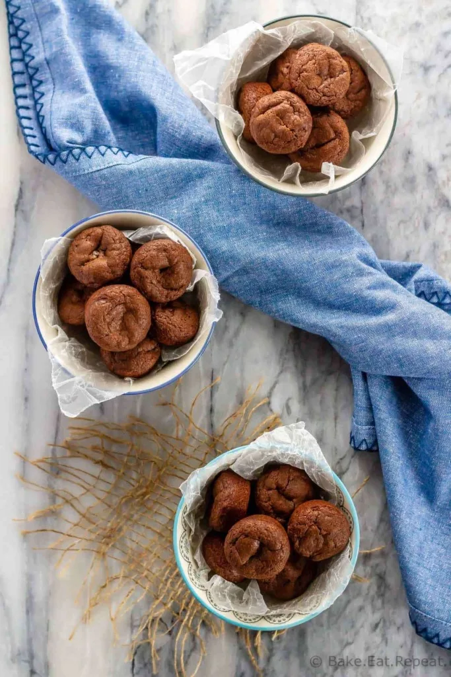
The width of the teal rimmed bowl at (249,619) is 12.4 centimeters.
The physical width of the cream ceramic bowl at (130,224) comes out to 12.4 centimeters.
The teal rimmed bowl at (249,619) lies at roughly 62.3 centimeters from the camera.
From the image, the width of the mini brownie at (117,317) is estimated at 4.4 centimeters.
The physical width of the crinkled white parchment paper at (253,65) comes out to 15.3 centimeters.
